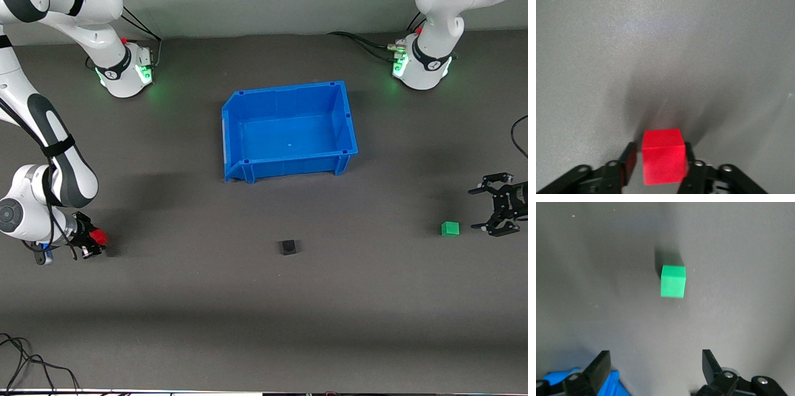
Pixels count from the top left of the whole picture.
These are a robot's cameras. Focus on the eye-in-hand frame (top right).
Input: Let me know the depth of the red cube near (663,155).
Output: 124 millimetres
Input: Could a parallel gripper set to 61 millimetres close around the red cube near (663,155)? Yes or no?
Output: Yes
